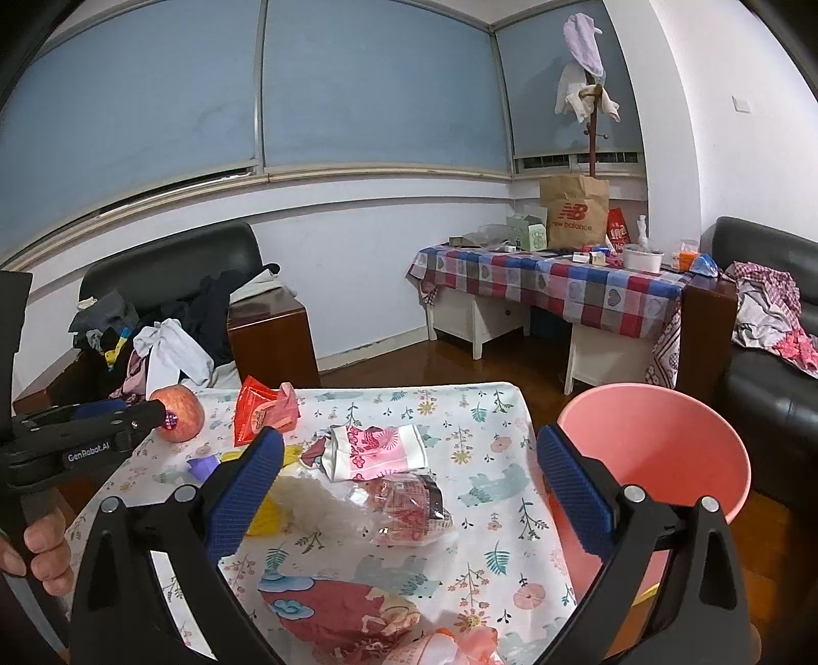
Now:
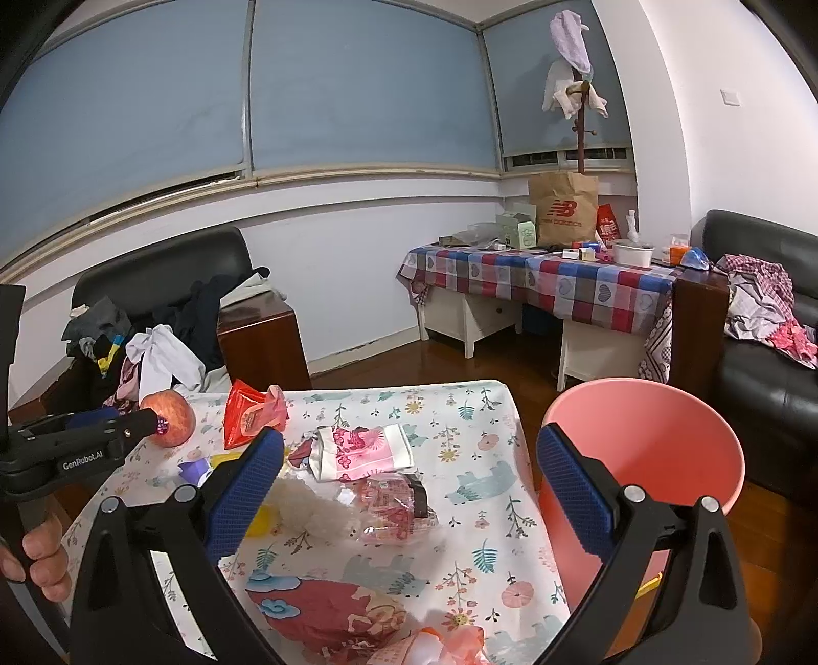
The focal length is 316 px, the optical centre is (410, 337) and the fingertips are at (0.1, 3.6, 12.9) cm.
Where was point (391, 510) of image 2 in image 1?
[405, 511]
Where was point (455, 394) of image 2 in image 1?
[467, 396]
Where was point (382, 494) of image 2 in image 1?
[398, 495]
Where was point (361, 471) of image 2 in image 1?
[375, 471]
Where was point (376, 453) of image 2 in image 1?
[390, 454]
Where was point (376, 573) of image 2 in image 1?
[388, 573]
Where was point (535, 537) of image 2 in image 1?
[546, 540]
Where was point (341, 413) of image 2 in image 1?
[353, 412]
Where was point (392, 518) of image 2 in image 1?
[406, 519]
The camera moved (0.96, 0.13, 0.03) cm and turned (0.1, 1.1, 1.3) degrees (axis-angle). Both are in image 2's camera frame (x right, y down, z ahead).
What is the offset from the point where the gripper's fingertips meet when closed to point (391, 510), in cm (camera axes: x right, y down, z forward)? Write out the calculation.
In image 1: (405, 511)
Lens distortion: too large to triangulate
Estimated depth ~ 19.9 cm
Right of the camera ~ -1.4 cm
Down from the camera ~ 12.2 cm
Offset = (right, down, depth) - fingertips = (-1.4, 12.2, 19.9) - (0.1, 3.6, 12.9) = (-1.5, 8.6, 7.0) cm
Between the fingers? no
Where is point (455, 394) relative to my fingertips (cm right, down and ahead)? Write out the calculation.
In image 1: (467, 396)
Lens distortion: small
Corrected for the turn = (467, 396) rotated by (-0.1, -1.1, -1.3) degrees = (462, 395)
Parallax in x = 462 - 455 = 7 px, too small to triangulate
Estimated depth ~ 37.6 cm
Right of the camera = (x - centre x) * depth / focal length = (455 - 410) * 37.6 / 316 = 5.4 cm
Down from the camera = (y - centre y) * depth / focal length = (394 - 337) * 37.6 / 316 = 6.8 cm
Offset = (right, down, depth) - fingertips = (5.4, 6.8, 37.6) - (0.1, 3.6, 12.9) = (5.3, 3.2, 24.7) cm
Between the fingers? no
